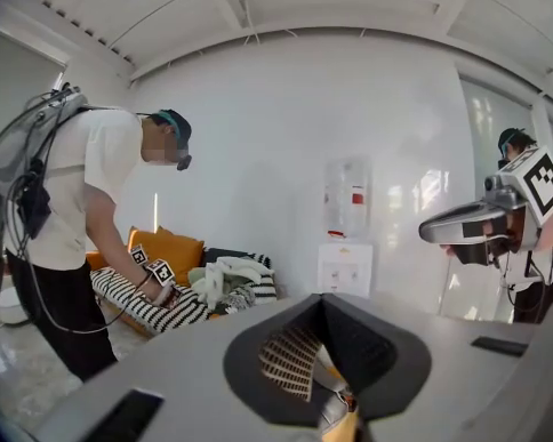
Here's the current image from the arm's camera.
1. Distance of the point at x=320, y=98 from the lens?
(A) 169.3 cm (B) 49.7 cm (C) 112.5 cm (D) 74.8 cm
(C)
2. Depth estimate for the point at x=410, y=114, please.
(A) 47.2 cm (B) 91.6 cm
(B)
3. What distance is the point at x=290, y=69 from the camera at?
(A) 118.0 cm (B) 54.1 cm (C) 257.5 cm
(A)
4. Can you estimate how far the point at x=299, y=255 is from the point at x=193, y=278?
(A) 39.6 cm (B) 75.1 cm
(B)
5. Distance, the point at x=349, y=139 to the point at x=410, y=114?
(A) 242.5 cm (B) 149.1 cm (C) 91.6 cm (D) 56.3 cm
(D)
